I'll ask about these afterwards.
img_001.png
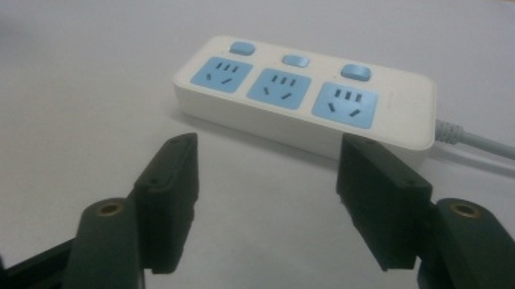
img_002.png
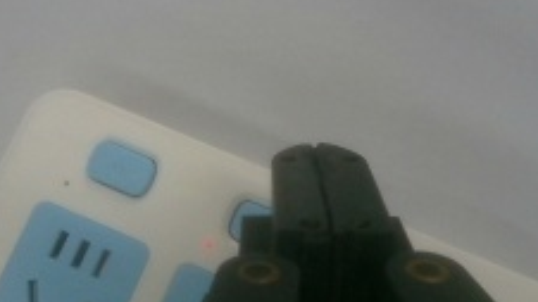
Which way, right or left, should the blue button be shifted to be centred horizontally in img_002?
right

